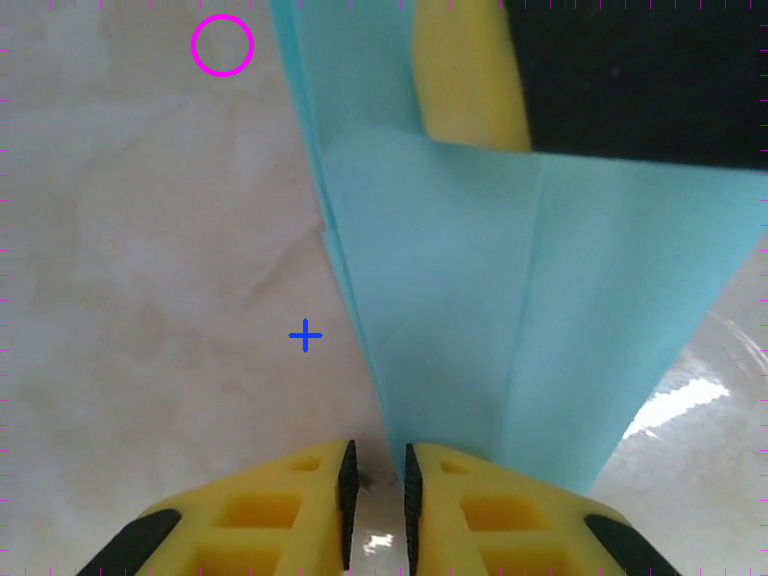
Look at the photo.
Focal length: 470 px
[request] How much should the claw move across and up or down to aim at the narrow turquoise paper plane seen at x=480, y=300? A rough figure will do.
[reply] 19 mm right; 32 mm up.
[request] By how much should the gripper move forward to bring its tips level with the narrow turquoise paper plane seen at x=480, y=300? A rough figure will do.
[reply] 10 mm.
